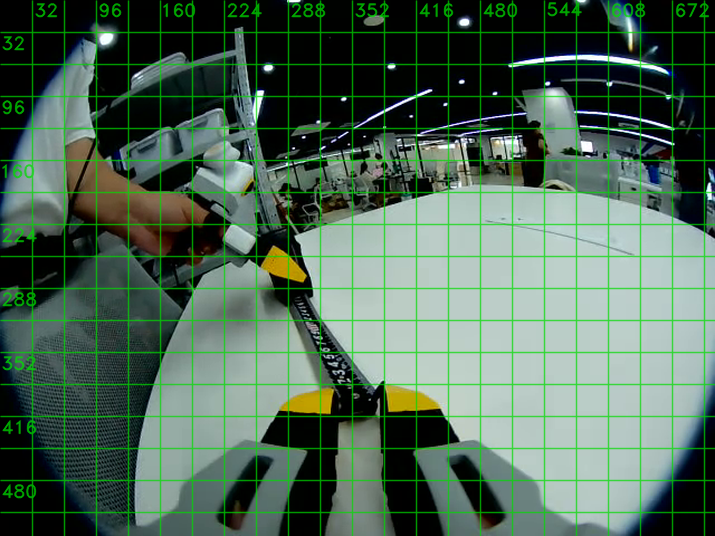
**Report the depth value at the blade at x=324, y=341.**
17.8 centimeters

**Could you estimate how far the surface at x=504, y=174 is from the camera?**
475.2 centimeters

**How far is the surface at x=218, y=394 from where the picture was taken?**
15.2 centimeters

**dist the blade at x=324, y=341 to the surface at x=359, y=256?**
21.8 centimeters

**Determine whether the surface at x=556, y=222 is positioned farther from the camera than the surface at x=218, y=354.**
yes

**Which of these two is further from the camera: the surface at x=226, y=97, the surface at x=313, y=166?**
the surface at x=313, y=166

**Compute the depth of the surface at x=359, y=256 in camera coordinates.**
37.7 centimeters

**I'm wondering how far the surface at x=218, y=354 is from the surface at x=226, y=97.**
183.7 centimeters

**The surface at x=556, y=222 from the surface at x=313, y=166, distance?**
593.0 centimeters

